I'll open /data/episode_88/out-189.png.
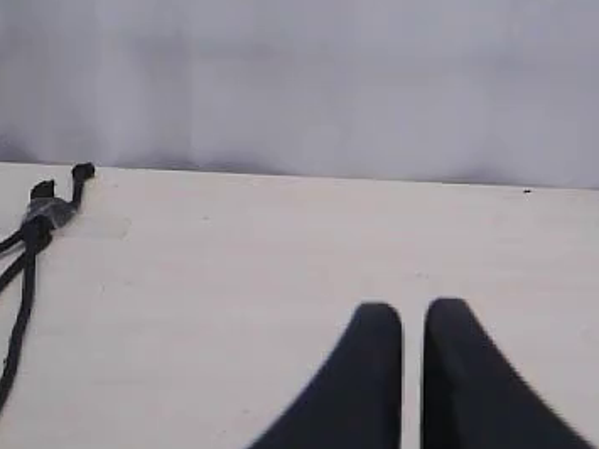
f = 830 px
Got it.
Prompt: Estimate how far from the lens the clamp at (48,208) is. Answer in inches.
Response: approximately 25.7 inches

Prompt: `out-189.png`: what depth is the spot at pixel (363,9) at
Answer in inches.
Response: approximately 26.5 inches

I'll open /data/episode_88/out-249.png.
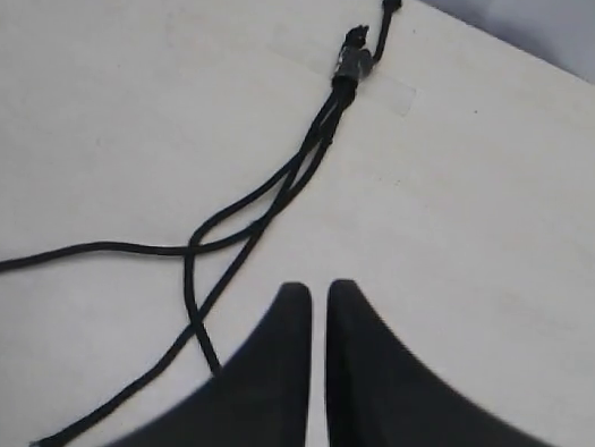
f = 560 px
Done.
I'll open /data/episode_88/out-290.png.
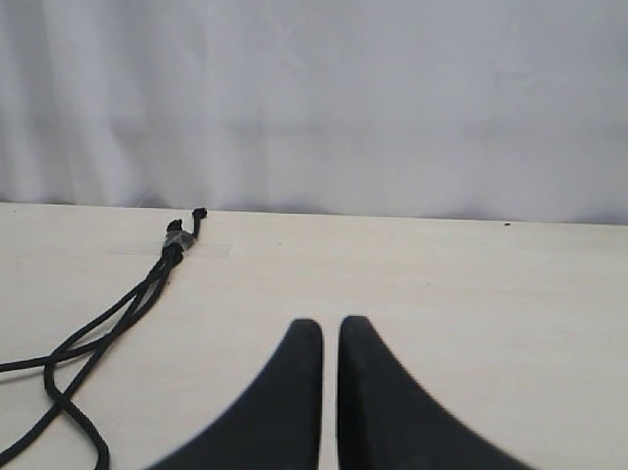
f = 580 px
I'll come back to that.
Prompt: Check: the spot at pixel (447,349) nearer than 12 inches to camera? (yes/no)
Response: no

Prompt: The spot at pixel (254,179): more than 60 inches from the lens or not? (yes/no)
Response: no

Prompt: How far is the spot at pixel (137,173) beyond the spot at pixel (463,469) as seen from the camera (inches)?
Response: approximately 27.6 inches

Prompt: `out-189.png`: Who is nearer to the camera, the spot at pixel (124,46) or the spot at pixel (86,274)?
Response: the spot at pixel (86,274)

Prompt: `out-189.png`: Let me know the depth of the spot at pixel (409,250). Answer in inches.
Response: approximately 24.7 inches

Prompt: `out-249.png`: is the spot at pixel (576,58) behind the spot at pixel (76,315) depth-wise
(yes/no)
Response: yes

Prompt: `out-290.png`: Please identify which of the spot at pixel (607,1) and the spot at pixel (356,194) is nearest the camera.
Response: the spot at pixel (607,1)

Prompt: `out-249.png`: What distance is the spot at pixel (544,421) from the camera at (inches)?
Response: approximately 15.7 inches

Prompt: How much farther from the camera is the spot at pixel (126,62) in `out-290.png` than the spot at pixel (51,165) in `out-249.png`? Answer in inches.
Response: 10.0 inches

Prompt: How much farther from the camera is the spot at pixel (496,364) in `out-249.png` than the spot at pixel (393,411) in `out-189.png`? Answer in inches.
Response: 12.7 inches

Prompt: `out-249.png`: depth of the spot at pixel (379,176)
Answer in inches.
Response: approximately 18.3 inches

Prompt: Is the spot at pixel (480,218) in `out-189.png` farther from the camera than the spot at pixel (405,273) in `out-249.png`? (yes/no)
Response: yes

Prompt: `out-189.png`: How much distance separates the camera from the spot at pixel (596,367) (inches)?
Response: approximately 19.5 inches

